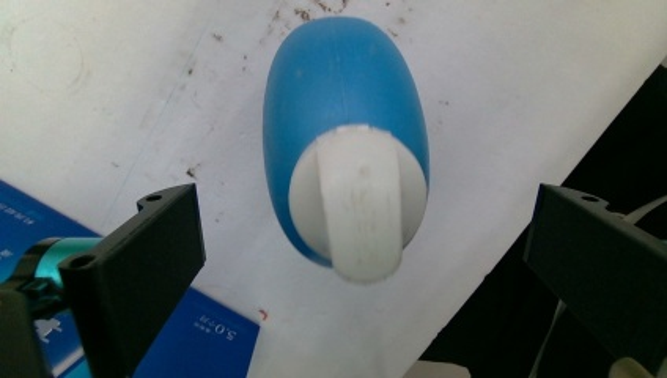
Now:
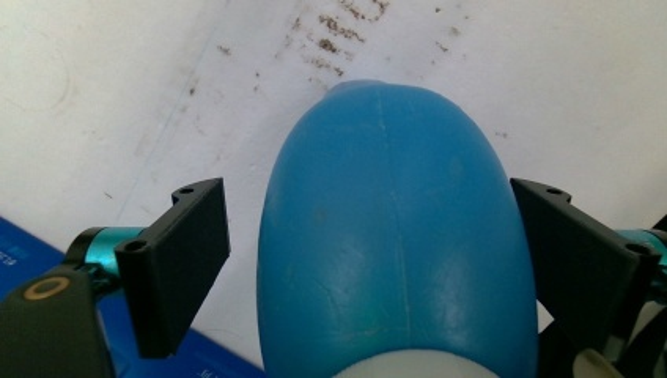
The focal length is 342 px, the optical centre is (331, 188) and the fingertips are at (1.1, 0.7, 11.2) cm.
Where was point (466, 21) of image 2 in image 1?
[410, 12]
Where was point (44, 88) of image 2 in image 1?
[61, 71]
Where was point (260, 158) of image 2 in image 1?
[248, 127]
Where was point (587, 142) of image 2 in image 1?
[511, 107]
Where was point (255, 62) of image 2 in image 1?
[243, 47]
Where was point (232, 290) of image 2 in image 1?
[226, 248]
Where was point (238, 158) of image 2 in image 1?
[229, 128]
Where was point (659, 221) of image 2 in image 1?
[572, 170]
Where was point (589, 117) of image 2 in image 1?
[511, 87]
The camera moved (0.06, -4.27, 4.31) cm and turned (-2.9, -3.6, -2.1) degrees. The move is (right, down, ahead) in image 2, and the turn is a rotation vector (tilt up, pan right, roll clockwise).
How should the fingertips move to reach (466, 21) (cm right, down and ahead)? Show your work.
Match in image 1: (410, 12)
Lens distortion: small
Corrected for the turn = (410, 12) rotated by (2.9, 3.6, 2.1) degrees = (443, -10)
Parallax in y = -10 - 21 = -31 px
Pixels from centre = -10 - 188 = -198 px
Depth = (focal length · move down - pixels from centre · move ahead) / parallax = (342 · (-4.27) - (-198) · 4.31) / (-31) = (-1460.34 - (-853.38)) / (-31) = -606.96 / (-31) = 19.6 cm
Right of the camera = (x - centre x) · depth / focal length = (466 - 331) · 19.6 / 342 = 7.7 cm
Down from the camera = (y - centre y) · depth / focal length = (21 - 188) · 19.6 / 342 = -9.6 cm
From the fingertips = (right, down, depth) - fingertips = (7.7, -9.6, 19.6) - (1.1, 0.7, 11.2) = (6.6, -10.3, 8.4) cm
Between the fingers? no
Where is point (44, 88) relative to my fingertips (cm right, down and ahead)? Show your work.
Match in image 1: (61, 71)
Lens distortion: small
Corrected for the turn = (61, 71) rotated by (2.9, 3.6, 2.1) degrees = (94, 48)
Parallax in x = 94 - 44 = 50 px
Pixels from centre = 94 - 331 = -237 px
Depth = (focal length · move right - pixels from centre · move ahead) / parallax = (342 · 0.06 - (-237) · 4.31) / 50 = (20.52 - (-1021.47)) / 50 = 1041.99 / 50 = 20.8 cm
Right of the camera ≈ -17.7 cm
Down from the camera ≈ -6.1 cm
From the fingertips = (right, down, depth) - fingertips = (-17.7, -6.1, 20.8) - (1.1, 0.7, 11.2) = (-18.8, -6.8, 9.6) cm
Between the fingers? no
